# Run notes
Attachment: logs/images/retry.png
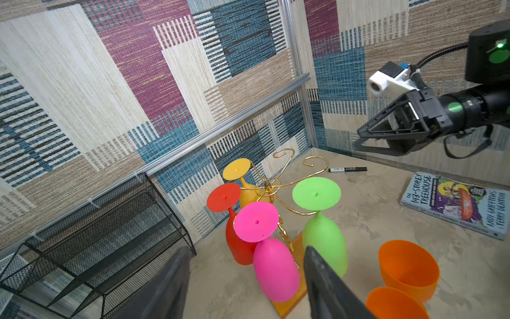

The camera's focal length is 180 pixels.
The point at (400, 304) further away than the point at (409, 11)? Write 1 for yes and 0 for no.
0
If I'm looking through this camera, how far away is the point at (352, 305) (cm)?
6.1
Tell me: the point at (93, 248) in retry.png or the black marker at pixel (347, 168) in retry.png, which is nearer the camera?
point at (93, 248) in retry.png
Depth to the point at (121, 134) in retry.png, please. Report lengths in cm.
55.7
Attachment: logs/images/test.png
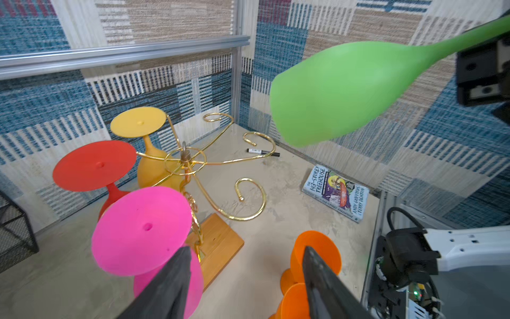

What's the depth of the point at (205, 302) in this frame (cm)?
39.2
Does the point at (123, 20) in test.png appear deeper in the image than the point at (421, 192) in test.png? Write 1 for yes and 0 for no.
0
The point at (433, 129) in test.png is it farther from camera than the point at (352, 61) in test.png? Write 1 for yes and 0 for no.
1
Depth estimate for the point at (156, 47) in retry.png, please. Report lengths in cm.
55.2
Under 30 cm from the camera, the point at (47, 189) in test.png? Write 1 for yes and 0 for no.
0
